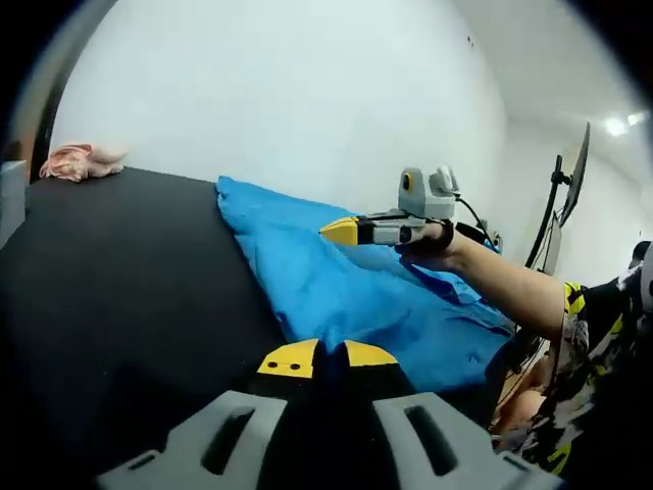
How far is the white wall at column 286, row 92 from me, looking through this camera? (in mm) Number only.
511
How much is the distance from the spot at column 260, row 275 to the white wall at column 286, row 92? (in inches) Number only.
23.1
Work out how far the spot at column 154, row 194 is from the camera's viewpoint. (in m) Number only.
0.264
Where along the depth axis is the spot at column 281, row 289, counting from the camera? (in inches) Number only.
6.4
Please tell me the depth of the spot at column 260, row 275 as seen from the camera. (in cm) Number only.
17.6
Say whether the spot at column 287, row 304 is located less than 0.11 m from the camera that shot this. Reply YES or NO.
NO
